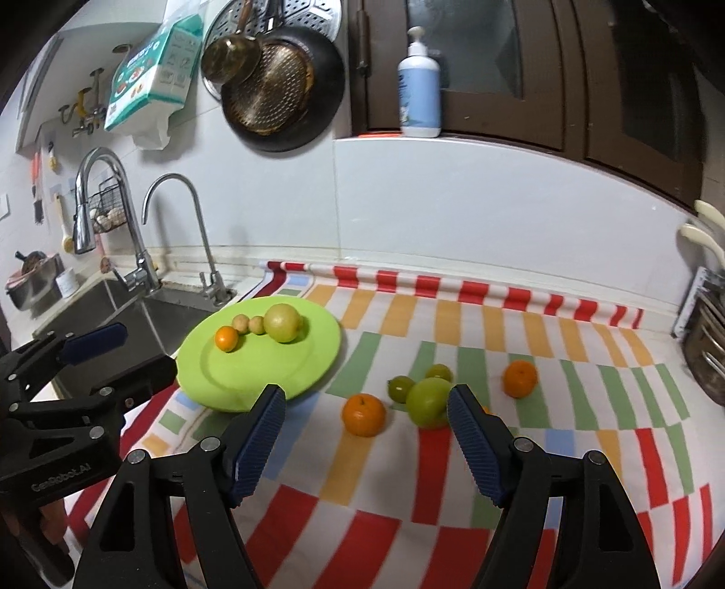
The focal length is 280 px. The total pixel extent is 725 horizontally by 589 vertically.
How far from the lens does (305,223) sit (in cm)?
46.2

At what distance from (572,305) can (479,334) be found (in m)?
0.19

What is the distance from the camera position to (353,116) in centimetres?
39.4

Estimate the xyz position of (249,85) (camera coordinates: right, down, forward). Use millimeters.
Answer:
(-179, -346, 295)

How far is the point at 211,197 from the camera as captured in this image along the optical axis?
0.48 metres

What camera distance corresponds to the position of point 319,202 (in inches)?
17.07

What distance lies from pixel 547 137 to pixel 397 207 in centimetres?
29.2

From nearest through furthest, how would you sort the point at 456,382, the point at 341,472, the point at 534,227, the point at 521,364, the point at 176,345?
the point at 341,472 < the point at 521,364 < the point at 456,382 < the point at 534,227 < the point at 176,345

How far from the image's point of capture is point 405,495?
0.19 metres

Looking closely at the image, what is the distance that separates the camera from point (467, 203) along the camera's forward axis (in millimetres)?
369

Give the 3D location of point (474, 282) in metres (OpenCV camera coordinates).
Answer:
(0.166, -0.046, 0.409)

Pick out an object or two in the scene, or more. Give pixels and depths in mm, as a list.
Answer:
- striped cloth (372,521): 174 mm
- large green fruit (428,401): 229 mm
- lime green plate (254,367): 315 mm
- big yellow-green fruit (283,323): 331 mm

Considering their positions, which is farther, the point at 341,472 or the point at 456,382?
the point at 456,382

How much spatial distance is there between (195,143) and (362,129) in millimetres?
345

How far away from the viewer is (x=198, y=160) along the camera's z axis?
0.44 metres

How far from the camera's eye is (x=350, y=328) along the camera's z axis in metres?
0.38

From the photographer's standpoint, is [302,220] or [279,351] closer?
[279,351]

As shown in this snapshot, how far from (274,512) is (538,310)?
45.0 cm
